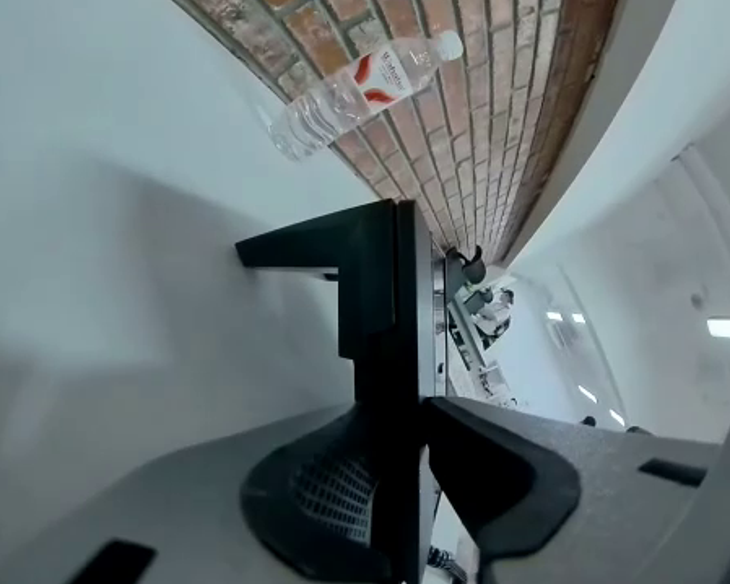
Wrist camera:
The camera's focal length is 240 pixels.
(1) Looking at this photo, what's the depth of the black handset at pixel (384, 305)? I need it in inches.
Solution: Approximately 3.8in.
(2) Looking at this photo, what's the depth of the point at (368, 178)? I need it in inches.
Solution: Approximately 22.8in.
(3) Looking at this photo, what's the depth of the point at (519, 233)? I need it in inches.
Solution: Approximately 64.9in.
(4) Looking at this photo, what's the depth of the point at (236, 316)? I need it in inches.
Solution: Approximately 5.0in.
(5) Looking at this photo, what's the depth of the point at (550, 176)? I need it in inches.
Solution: Approximately 32.9in.
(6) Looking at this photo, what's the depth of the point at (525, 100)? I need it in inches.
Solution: Approximately 17.0in.
